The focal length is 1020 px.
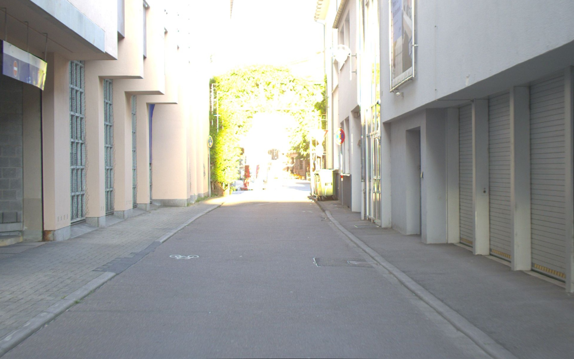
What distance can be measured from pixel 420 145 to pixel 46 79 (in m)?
9.40

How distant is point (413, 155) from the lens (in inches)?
910

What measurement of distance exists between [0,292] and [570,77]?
7449 millimetres

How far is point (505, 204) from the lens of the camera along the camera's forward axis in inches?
665

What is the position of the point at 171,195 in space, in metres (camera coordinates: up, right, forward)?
(-0.75, -4.29, 38.71)

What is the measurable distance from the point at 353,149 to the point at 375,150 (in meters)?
12.1

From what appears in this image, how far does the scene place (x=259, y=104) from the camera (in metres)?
54.4

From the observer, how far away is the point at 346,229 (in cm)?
2623

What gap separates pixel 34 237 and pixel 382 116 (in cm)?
1148

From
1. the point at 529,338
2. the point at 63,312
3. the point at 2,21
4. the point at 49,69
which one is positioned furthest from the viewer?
the point at 49,69

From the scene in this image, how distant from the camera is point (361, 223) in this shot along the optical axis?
27999mm

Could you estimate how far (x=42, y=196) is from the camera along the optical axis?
769 inches

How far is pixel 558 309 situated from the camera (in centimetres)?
1068

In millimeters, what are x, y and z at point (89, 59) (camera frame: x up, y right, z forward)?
(2374, -4024, 21076)

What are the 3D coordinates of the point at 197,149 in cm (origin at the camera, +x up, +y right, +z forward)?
(98, -332, 3887)

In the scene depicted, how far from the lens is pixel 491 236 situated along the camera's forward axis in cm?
1707

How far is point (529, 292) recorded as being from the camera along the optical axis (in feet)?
39.7

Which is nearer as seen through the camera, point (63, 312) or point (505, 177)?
point (63, 312)

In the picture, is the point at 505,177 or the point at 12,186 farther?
the point at 12,186

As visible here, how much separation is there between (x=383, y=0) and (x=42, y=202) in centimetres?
1184

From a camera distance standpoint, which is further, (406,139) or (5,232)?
(406,139)

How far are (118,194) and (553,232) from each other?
54.4 feet

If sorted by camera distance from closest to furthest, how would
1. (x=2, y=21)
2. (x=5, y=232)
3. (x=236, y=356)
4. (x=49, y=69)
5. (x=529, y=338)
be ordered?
(x=236, y=356), (x=529, y=338), (x=2, y=21), (x=49, y=69), (x=5, y=232)
